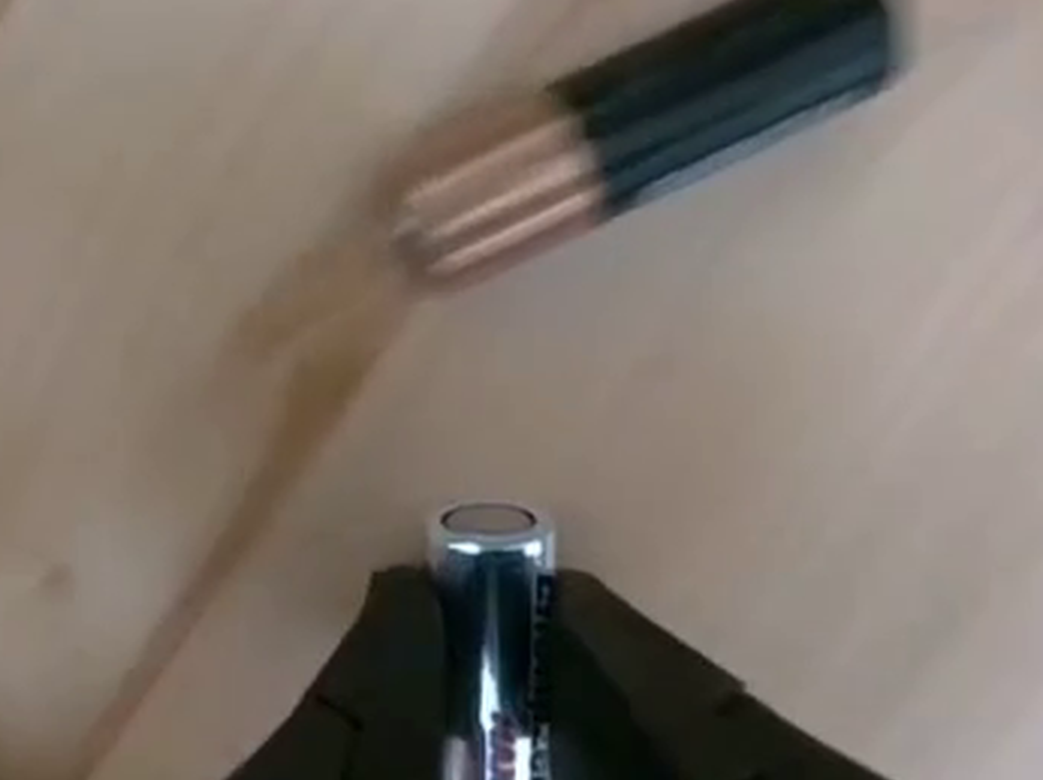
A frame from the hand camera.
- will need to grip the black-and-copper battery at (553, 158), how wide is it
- Around 0.012 m, I'd say.
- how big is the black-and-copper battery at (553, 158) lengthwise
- It's 0.047 m long.
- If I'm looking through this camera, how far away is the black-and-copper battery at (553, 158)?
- 0.082 m from the camera.
